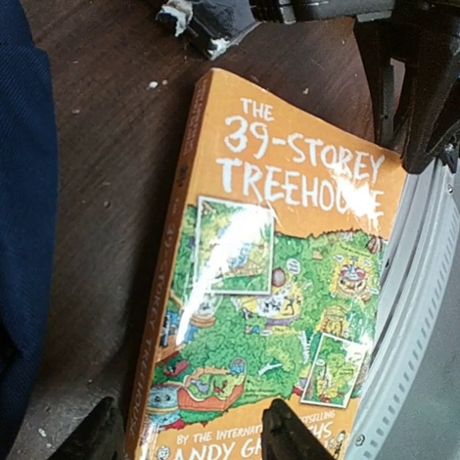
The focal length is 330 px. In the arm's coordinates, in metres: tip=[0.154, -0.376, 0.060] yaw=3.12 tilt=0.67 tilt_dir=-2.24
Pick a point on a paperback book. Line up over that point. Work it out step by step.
Paperback book: pixel (279, 295)
Spot straight below the gripper: (160, 387)
Error right in the picture ≈ 0.055 m
Error up in the picture ≈ 0.035 m
Picture right, in the arm's axes = (cos(yaw), sin(yaw)) = (cos(3.12), sin(3.12)) = (-1.000, 0.022)
Picture up, in the arm's axes = (-sin(yaw), cos(yaw)) = (-0.022, -1.000)
Move = error right · picture right + error up · picture up = 0.055 · (-1.000, 0.022) + 0.035 · (-0.022, -1.000) = (-0.056, -0.034) m
New position = tip + move = (0.154, -0.376) + (-0.056, -0.034) = (0.098, -0.410) m
Length of the move = √((-0.056)² + (-0.034)²) = 0.066 m
Already lined up (within 0.02 m)? 0.066 ≥ 0.02, so no
